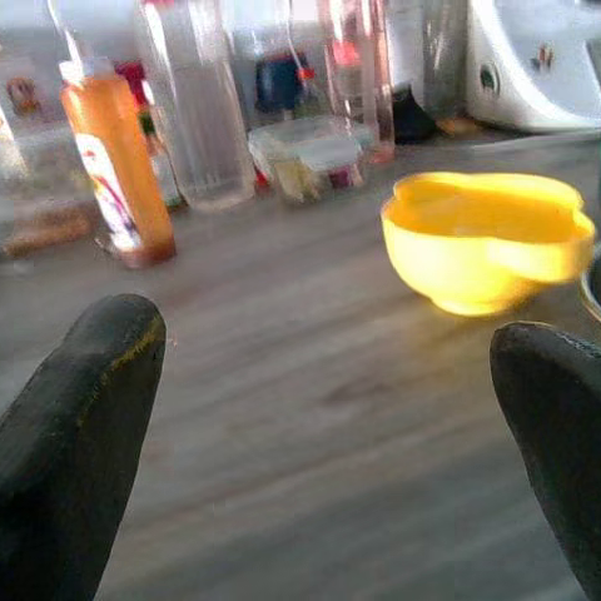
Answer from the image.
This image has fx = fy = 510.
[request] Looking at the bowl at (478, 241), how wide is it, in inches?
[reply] About 4 inches.
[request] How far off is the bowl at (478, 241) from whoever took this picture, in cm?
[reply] About 25 centimeters.
